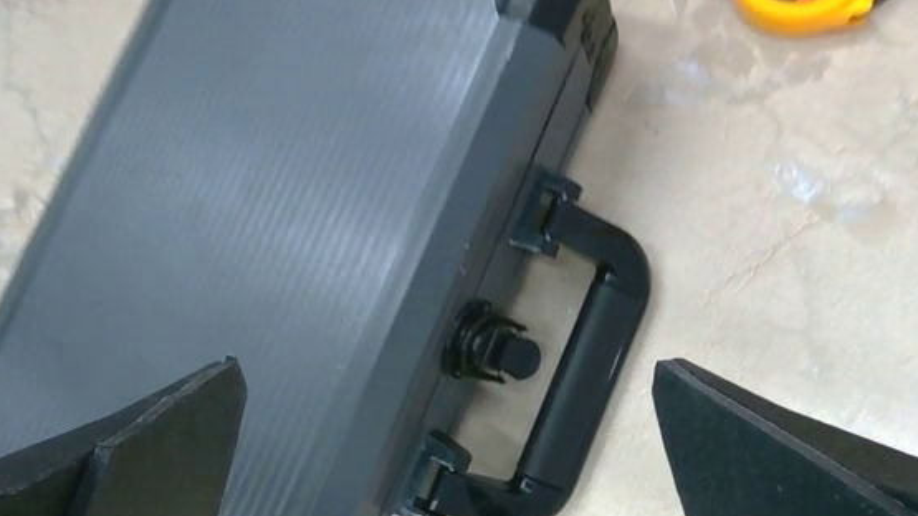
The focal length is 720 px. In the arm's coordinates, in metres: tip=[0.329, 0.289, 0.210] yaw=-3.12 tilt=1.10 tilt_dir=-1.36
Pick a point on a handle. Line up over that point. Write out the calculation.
Handle: pixel (502, 505)
Going straight down, the gripper lands at: (594, 403)
Offset right in the image ≈ -0.040 m
Offset up in the image ≈ -0.040 m
Image right, in the arm's axes = (cos(yaw), sin(yaw)) = (cos(-3.12), sin(-3.12)) = (-1.000, -0.022)
Image up, in the arm's axes = (-sin(yaw), cos(yaw)) = (0.022, -1.000)
Move = offset right · image right + offset up · image up = -0.040 · (-1.000, -0.022) + (-0.040) · (0.022, -1.000) = (0.039, 0.041) m
New position = tip + move = (0.329, 0.289) + (0.039, 0.041) = (0.368, 0.330) m
Length of the move = √(0.039² + 0.041²) = 0.057 m
Already lined up (within 0.02 m)? 0.057 ≥ 0.02, so no
